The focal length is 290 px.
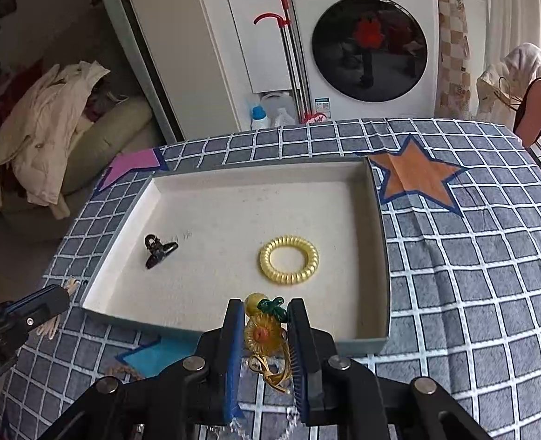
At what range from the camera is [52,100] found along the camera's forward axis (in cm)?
82.4

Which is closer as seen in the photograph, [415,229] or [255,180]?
[415,229]

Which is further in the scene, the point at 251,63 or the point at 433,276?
the point at 251,63

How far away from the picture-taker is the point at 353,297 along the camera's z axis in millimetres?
233

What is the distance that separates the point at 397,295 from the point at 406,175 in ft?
0.553

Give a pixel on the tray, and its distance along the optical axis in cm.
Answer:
[374, 198], 27.2 cm

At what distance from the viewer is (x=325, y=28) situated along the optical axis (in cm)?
95.6

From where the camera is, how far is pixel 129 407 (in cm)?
5.7

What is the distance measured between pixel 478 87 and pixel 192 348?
43.28 inches

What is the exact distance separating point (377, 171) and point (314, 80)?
972 millimetres

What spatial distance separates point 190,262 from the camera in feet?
0.961

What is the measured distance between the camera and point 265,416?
178 millimetres

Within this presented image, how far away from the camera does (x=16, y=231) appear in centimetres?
102.7

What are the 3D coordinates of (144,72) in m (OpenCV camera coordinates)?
(-0.490, -0.588, 0.947)

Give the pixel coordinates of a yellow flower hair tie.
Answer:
(263,333)

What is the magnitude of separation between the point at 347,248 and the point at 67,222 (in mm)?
1213

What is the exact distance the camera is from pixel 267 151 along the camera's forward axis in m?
0.418

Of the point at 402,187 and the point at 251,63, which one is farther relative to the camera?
the point at 251,63

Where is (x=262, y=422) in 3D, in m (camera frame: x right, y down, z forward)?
(-0.005, 0.150, 0.175)
